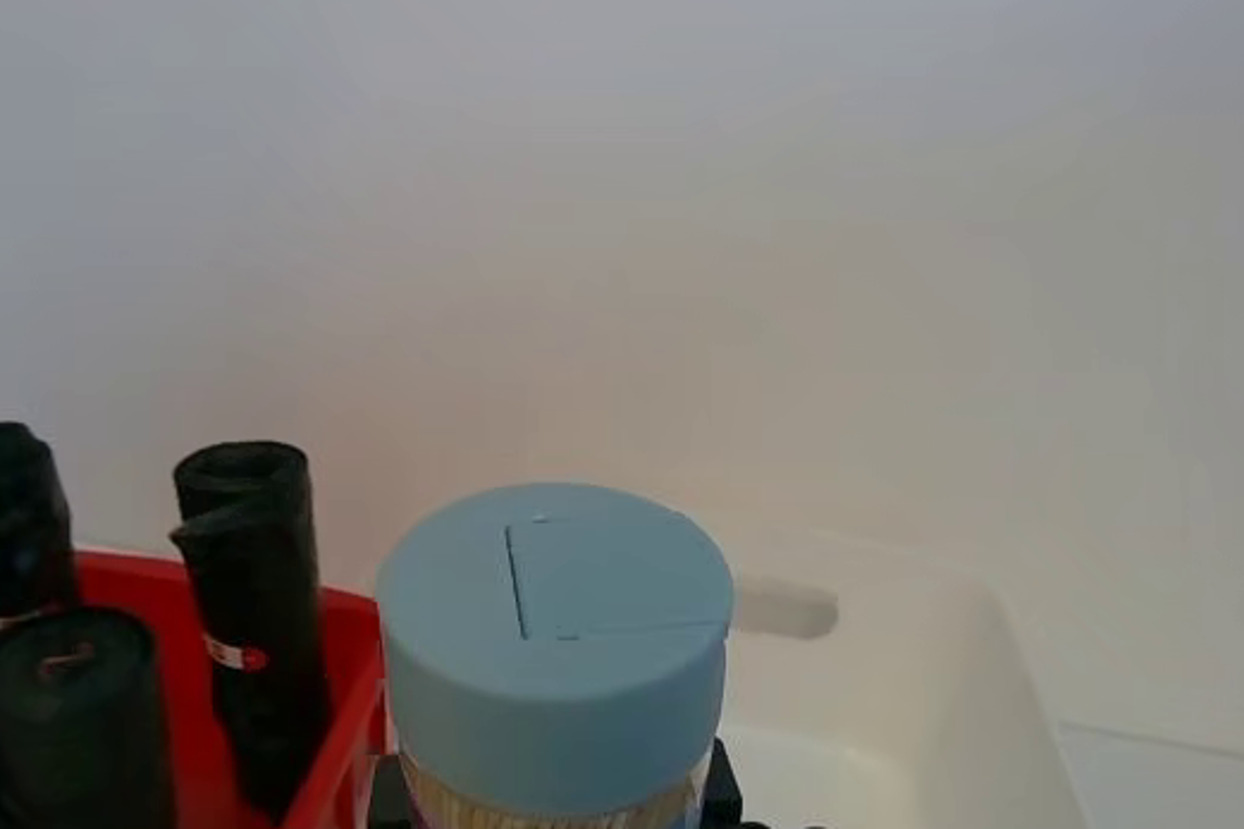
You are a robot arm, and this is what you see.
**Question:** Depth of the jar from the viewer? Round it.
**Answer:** The jar is at a depth of 5 in.

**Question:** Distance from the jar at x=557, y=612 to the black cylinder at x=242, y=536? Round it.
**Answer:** The real-world distance between the black cylinder at x=242, y=536 and the jar at x=557, y=612 is approximately 9 in.

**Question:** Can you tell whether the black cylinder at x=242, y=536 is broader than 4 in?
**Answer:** no

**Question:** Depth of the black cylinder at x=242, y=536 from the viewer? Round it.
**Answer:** Looking through the camera, the black cylinder at x=242, y=536 is about 13 in away.

